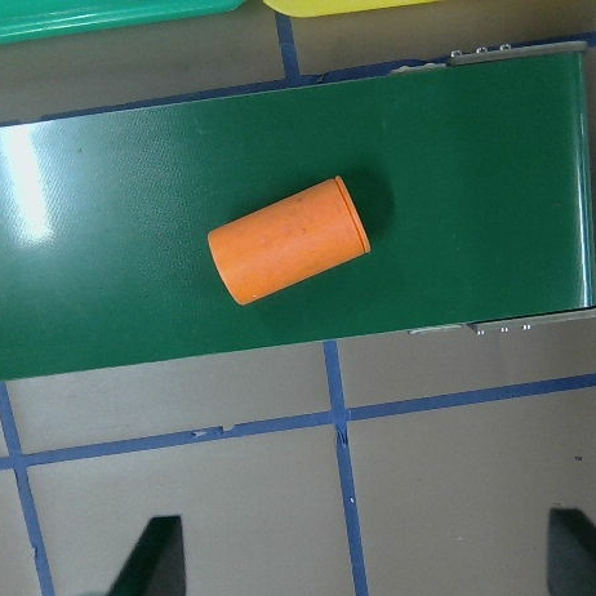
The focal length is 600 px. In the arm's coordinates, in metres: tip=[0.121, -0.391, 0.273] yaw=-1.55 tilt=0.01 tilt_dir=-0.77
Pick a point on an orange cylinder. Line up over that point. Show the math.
Orange cylinder: at (307, 232)
Where the gripper would land: (333, 347)
Error right in the picture ≈ -0.015 m
Error up in the picture ≈ 0.082 m
Picture right, in the arm's axes = (cos(yaw), sin(yaw)) = (cos(-1.55), sin(-1.55)) = (0.021, -1.000)
Picture up, in the arm's axes = (-sin(yaw), cos(yaw)) = (1.000, 0.021)
Move = error right × picture right + error up × picture up = -0.015 × (0.021, -1.000) + 0.082 × (1.000, 0.021) = (0.082, 0.017) m
Goal = tip + move = (0.121, -0.391) + (0.082, 0.017) = (0.203, -0.374) m
Length of the move = √(0.082² + 0.017²) = 0.084 m
Lined up before moving (within 0.02 m)? 0.084 ≥ 0.02, so no
